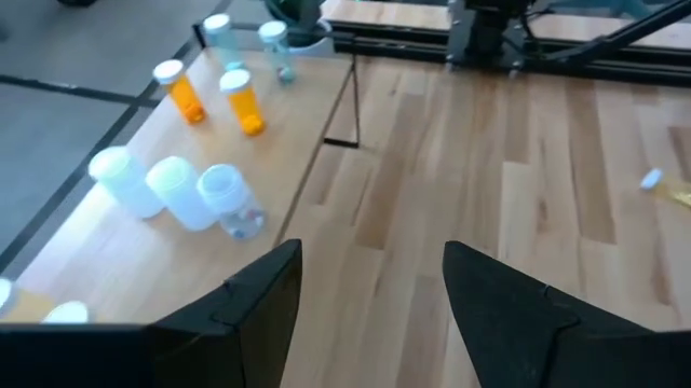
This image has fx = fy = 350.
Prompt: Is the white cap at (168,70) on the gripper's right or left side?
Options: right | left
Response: left

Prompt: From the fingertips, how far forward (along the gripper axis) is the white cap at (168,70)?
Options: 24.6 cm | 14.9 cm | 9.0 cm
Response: 24.6 cm

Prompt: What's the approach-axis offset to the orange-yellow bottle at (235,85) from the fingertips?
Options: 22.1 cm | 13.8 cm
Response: 22.1 cm

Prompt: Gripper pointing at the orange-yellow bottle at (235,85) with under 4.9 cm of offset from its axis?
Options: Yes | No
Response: No

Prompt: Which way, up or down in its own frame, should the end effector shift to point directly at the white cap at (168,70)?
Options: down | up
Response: up

